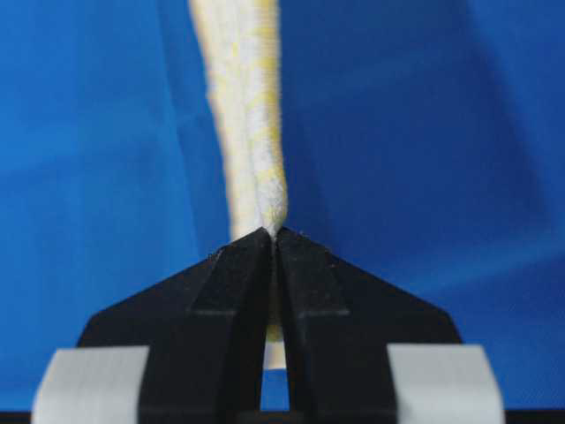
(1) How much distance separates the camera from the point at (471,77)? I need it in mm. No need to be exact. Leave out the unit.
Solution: 307
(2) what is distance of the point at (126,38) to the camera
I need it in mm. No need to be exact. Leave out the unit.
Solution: 361
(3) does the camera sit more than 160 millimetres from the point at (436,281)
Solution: Yes.
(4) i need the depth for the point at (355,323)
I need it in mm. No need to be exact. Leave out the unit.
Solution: 84
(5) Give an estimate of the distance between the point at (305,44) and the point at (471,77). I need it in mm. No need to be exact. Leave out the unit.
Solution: 94
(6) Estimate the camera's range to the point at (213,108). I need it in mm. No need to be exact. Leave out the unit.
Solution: 331
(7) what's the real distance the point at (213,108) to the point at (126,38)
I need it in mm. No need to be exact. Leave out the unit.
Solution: 82
